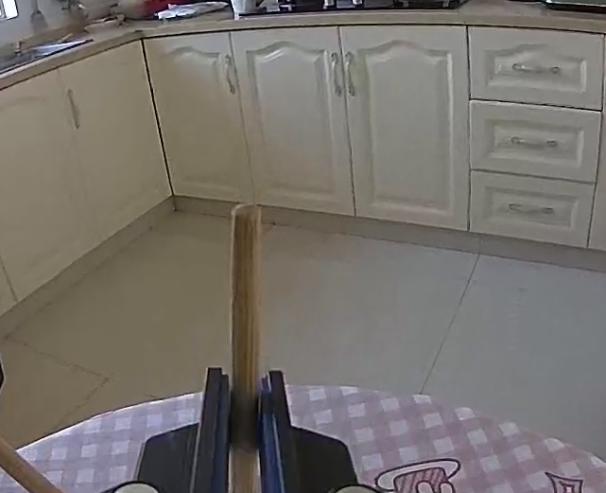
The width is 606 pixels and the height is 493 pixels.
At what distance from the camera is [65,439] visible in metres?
0.388

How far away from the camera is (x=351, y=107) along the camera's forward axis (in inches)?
72.23

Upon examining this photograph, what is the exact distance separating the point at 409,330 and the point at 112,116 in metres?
1.256

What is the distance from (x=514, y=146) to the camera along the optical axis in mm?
1652

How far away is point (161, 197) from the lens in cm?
229.5

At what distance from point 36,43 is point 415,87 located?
157.8 centimetres

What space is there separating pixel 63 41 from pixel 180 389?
1502 mm

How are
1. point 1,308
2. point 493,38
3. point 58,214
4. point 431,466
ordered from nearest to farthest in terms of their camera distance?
point 431,466, point 493,38, point 1,308, point 58,214

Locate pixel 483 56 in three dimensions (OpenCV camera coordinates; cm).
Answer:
(52.6, -53.8, 155.9)

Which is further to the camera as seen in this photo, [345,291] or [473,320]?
[345,291]

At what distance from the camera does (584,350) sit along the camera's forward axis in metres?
1.395

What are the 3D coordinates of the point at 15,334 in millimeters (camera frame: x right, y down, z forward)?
(-919, 288, 1704)

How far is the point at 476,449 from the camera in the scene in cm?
35.2

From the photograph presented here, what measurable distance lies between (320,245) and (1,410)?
1170 millimetres

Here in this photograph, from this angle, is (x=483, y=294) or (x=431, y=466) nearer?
(x=431, y=466)

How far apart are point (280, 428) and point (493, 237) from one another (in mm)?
1848

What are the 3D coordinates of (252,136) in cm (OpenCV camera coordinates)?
(-17.6, -39.2, 206.1)

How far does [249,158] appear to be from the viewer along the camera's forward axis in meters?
2.116

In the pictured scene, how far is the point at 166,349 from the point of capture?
1593 mm

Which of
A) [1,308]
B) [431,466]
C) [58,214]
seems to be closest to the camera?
[431,466]

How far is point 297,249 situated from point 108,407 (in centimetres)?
87.4

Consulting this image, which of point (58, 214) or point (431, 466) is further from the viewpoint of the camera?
point (58, 214)

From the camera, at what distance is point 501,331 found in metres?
1.511
